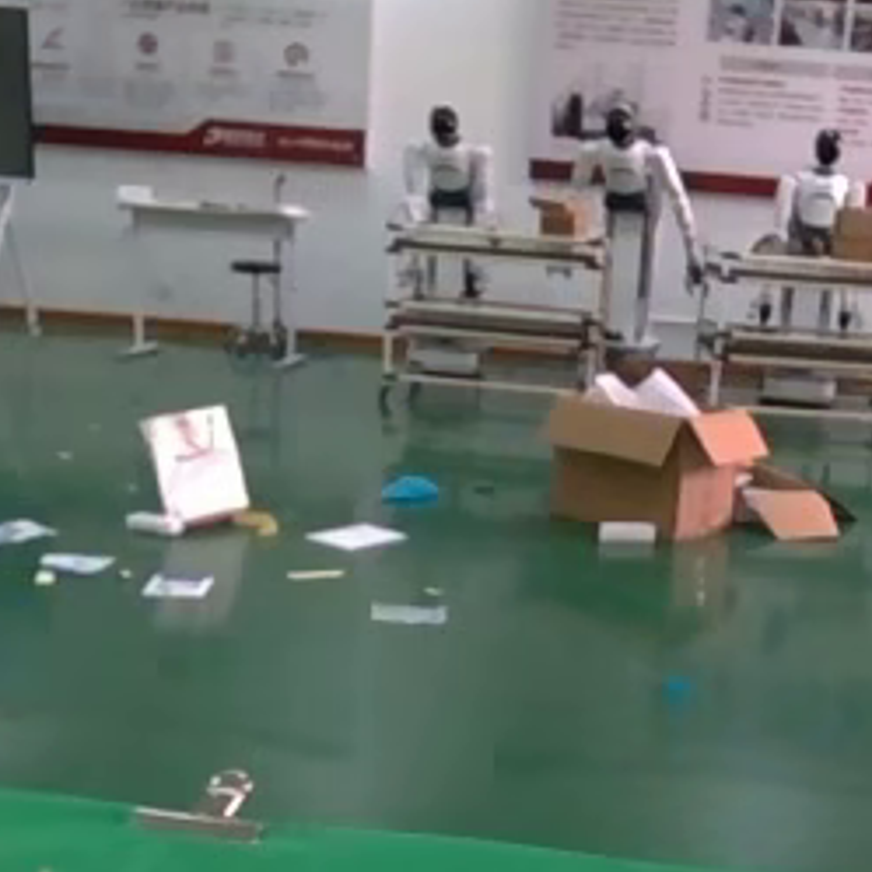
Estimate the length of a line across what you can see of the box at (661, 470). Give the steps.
Physical size ≈ 52.4 cm
Edge pixels: (555, 460), (736, 477)
Size in pixels = √((736 − 555)² + (477 − 460)²) = 182 px
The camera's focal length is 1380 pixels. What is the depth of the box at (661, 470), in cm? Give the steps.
Depth = focal length × physical size / size in pixels = 1380 × 52.4 / 182 = 397.3 cm
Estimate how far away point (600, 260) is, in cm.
464.0
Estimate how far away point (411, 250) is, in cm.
478.9
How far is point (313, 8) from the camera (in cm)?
479.8
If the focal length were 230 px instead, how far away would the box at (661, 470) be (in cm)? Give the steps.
Depth = focal length × physical size / size in pixels = 230 × 52.4 / 182 = 66.2 cm
